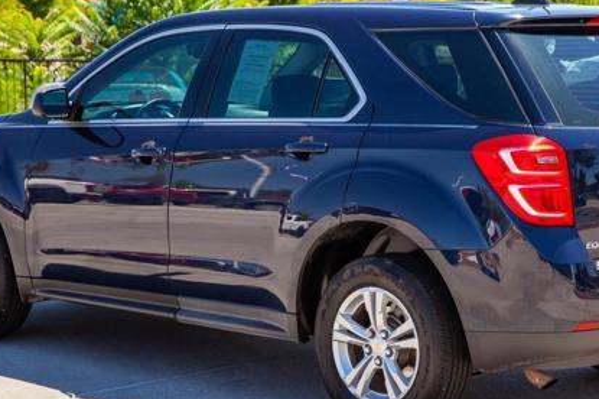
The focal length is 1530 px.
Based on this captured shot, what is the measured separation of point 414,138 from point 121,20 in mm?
17870

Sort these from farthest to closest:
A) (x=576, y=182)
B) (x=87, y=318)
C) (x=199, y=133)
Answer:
(x=87, y=318), (x=199, y=133), (x=576, y=182)

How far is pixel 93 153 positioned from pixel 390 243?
1811 millimetres

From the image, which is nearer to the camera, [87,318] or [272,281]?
[272,281]

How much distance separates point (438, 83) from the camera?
6.38m

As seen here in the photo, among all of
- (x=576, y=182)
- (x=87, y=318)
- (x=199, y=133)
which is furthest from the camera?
(x=87, y=318)

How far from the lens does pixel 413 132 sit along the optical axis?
6297 millimetres

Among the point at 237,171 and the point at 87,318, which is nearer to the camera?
the point at 237,171

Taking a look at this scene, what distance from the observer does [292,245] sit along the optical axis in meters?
6.68

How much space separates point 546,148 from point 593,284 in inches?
21.9

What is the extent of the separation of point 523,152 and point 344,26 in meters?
1.22

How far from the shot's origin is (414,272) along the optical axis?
623 cm

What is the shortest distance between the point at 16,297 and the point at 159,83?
5.06ft

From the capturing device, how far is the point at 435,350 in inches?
241

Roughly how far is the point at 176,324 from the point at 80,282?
3.94ft

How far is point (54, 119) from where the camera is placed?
8009mm

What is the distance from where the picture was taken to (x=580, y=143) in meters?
5.97

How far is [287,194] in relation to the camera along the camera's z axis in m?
6.69

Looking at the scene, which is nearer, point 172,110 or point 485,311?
point 485,311

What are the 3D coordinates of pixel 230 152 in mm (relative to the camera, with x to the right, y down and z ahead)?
(-315, -213, 6997)

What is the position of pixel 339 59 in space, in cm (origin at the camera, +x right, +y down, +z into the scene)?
(18, -61, 672)

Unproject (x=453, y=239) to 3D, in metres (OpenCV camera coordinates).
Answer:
(0.61, 0.16, 6.06)

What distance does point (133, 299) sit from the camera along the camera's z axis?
760 cm
